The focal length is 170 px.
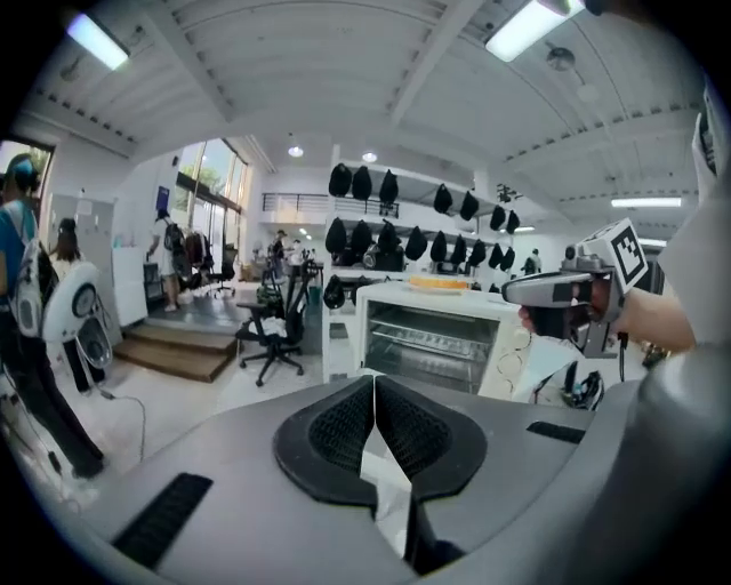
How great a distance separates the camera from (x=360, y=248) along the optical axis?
1.22m

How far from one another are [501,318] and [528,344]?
82 millimetres

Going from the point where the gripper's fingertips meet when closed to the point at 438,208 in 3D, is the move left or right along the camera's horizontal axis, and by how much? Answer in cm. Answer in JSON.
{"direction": "right", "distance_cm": 57.2}

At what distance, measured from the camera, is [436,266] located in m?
1.80

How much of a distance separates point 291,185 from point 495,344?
7.61 metres

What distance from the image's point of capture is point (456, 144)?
175.9 cm

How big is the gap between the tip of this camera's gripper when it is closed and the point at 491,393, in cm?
39.9

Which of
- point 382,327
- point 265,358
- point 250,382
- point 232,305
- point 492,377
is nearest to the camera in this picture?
point 492,377

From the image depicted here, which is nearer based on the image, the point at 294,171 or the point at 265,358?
the point at 265,358

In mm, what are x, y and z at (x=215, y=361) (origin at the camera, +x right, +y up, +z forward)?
(-1465, -665, 1250)

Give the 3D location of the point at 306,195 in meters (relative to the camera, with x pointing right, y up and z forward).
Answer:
(-2.466, 3.728, 6.020)

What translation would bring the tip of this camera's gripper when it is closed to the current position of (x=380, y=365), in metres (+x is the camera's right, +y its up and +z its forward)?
(0.025, -0.172, 0.395)

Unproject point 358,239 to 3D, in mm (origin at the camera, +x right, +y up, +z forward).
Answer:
(-85, 370, 1194)

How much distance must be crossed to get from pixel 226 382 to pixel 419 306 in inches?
69.33

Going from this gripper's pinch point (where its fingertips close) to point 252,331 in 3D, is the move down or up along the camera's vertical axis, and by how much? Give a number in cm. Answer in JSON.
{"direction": "down", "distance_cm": 28.7}

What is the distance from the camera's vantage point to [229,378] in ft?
3.97

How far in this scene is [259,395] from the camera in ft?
3.71

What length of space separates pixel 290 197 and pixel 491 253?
6915 mm

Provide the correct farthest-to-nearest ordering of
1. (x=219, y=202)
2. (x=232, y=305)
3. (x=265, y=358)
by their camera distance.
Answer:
(x=219, y=202) > (x=232, y=305) > (x=265, y=358)

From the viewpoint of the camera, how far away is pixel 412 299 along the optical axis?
38.9 centimetres

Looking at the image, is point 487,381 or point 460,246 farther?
point 460,246

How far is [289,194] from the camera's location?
229.29 inches

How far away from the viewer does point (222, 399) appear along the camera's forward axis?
98.5cm

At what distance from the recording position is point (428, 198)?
1701mm

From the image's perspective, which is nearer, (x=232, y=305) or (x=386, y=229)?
(x=386, y=229)

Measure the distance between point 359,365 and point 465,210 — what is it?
1.60m

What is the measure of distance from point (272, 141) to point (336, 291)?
6.13 metres
